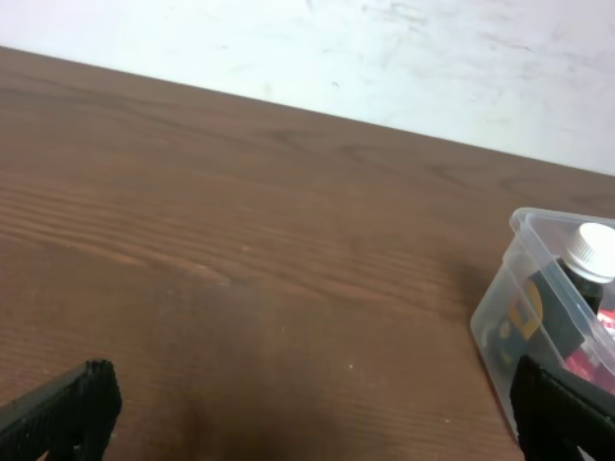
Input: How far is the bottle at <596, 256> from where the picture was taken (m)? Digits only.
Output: 0.227
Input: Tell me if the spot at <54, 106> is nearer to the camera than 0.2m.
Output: no
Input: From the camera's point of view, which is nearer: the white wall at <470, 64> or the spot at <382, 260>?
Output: spot at <382, 260>
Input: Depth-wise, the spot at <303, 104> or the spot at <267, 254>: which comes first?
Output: spot at <267, 254>
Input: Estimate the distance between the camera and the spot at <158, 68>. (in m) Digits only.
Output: 0.566
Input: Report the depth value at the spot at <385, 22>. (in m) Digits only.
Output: 0.512
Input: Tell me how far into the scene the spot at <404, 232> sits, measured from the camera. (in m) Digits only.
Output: 0.401
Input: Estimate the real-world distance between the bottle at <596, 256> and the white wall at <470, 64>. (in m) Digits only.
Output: 0.388
